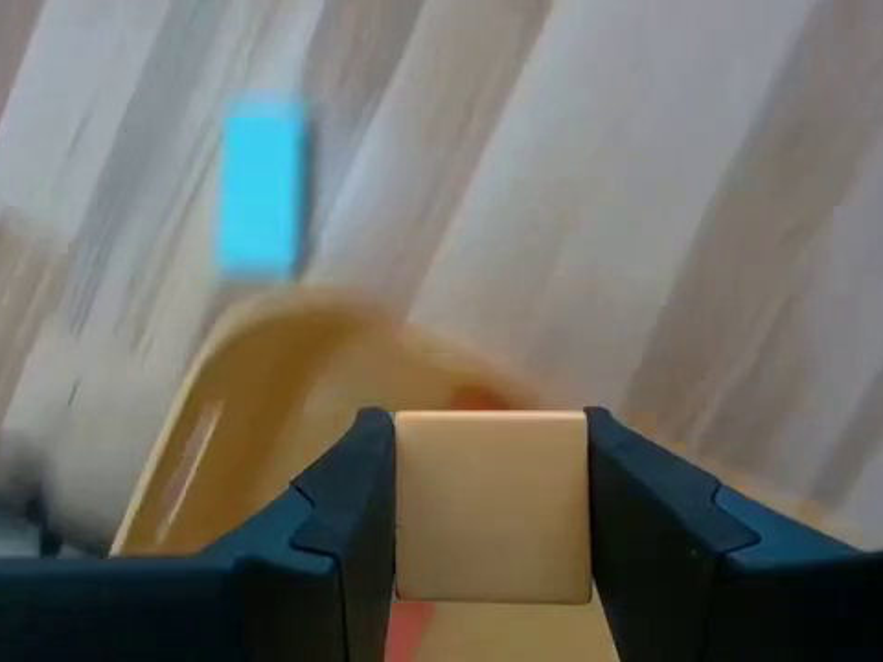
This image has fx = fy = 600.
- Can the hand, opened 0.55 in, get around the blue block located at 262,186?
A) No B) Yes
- A
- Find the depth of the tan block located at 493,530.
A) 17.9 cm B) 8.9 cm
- B
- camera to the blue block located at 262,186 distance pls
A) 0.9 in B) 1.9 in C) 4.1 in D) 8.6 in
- D
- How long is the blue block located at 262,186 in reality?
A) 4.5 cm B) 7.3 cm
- B
